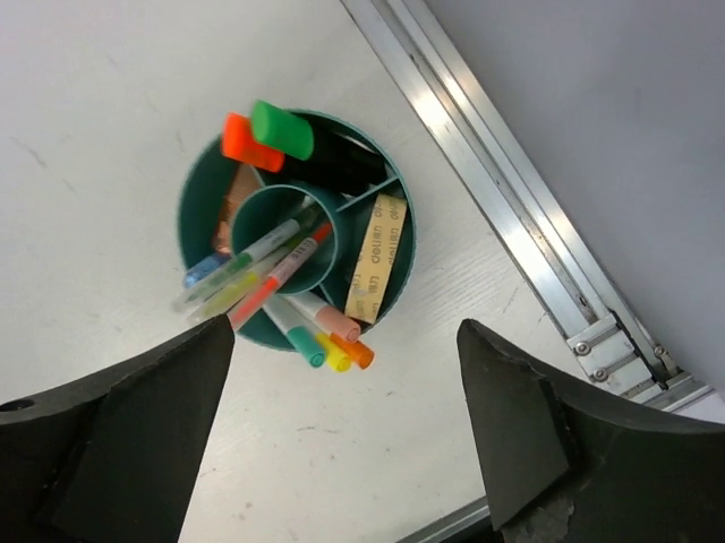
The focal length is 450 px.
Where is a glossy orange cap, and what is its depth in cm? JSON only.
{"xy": [249, 143], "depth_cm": 24.9}
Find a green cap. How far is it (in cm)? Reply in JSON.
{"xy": [283, 128], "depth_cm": 24.5}
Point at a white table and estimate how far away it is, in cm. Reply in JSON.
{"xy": [90, 125], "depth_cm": 36.4}
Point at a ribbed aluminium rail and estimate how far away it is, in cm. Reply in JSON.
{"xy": [499, 194], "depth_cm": 36.3}
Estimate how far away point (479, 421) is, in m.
0.127
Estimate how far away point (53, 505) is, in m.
0.067
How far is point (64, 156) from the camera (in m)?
0.372
